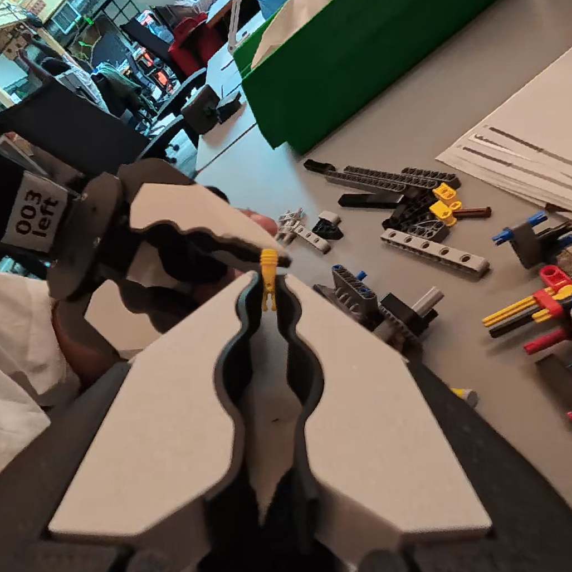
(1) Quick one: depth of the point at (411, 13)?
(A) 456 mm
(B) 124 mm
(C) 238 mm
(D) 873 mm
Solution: (A) 456 mm
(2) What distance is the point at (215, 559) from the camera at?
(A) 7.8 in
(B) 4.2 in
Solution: (A) 7.8 in
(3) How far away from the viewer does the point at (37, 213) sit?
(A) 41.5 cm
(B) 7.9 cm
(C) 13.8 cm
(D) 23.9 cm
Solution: (D) 23.9 cm
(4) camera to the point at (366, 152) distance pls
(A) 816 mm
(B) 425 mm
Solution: (B) 425 mm
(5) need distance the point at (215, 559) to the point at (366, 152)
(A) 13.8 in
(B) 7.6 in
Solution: (A) 13.8 in
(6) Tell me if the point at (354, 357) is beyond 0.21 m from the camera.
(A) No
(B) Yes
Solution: (A) No
